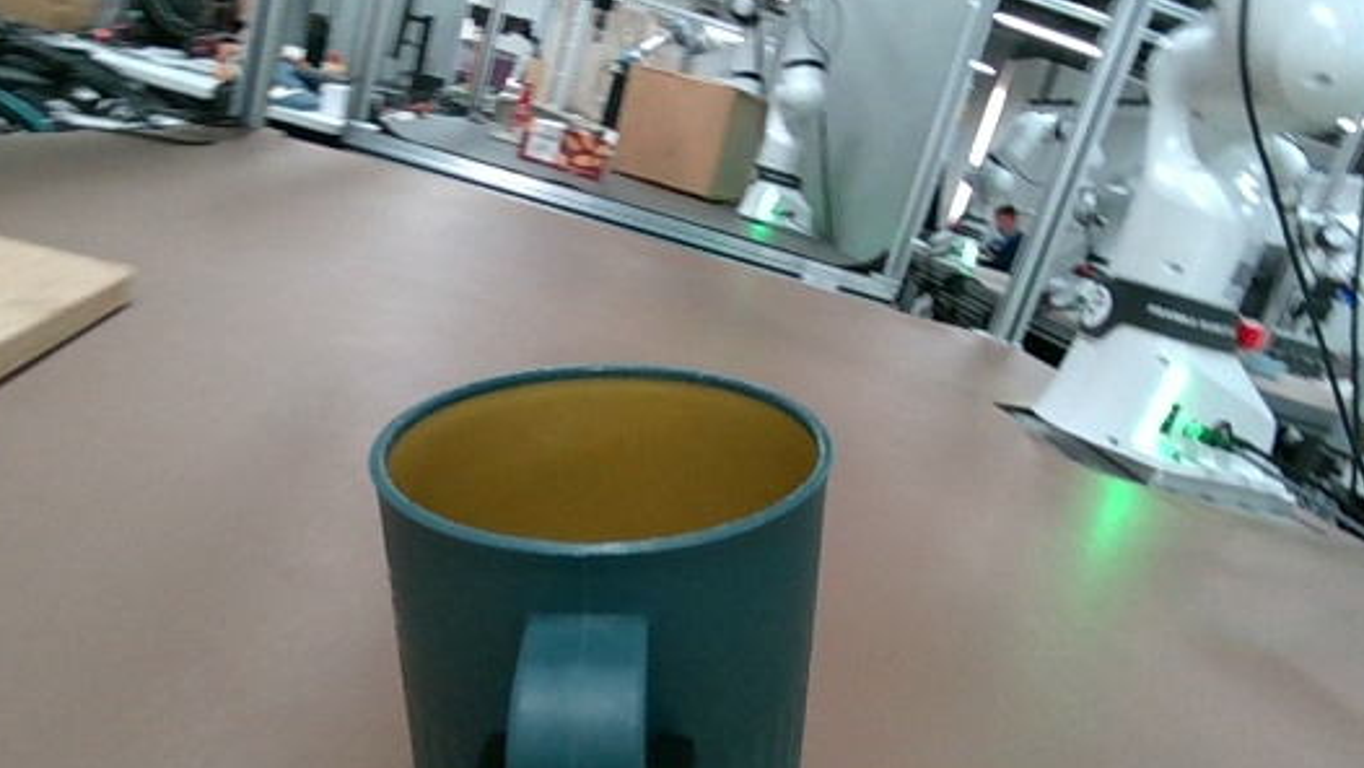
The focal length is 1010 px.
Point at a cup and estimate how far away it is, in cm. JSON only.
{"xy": [608, 520], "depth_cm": 20.9}
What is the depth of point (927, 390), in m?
0.914
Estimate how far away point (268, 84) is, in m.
1.411
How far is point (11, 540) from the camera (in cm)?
27.4
